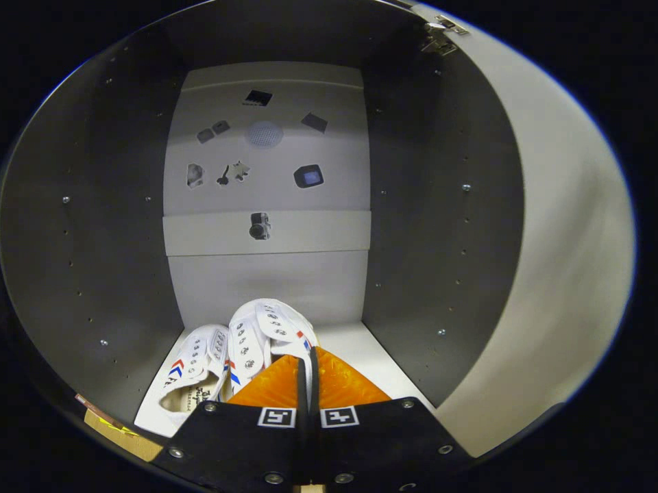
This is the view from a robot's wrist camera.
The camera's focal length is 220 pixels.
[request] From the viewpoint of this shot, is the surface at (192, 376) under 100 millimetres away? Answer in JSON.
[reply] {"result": false}
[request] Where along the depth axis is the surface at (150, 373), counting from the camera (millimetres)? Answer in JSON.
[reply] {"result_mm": 181}
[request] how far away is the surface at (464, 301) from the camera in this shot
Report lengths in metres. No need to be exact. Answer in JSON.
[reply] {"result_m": 0.18}
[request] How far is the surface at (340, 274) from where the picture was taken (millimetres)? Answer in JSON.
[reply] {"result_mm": 376}
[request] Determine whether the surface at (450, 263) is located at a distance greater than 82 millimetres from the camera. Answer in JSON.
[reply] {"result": true}
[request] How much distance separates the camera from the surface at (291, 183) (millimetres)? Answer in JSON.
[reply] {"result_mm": 331}
